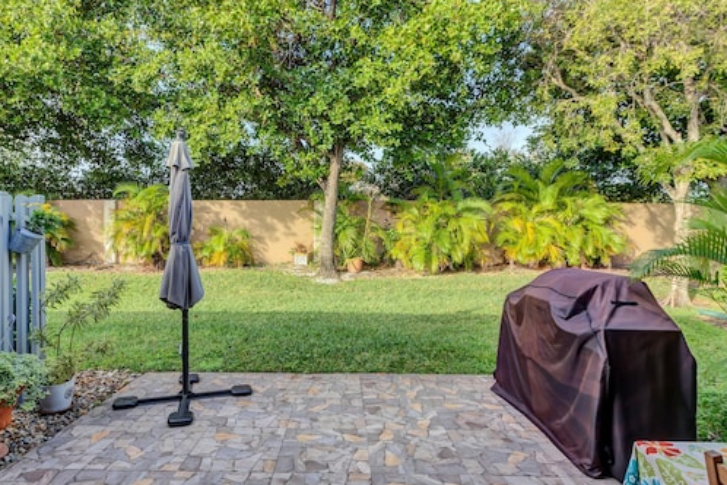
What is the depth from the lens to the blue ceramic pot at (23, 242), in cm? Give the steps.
Edges: (9, 239), (42, 239)
Actual span across the line of sight ~ 24.4 cm
Apparent span = 42 - 9 = 33 px
Focal length ~ 460 px
Depth = focal length * actual span / apparent span = 460 * 24.4 / 33 = 340.1 cm
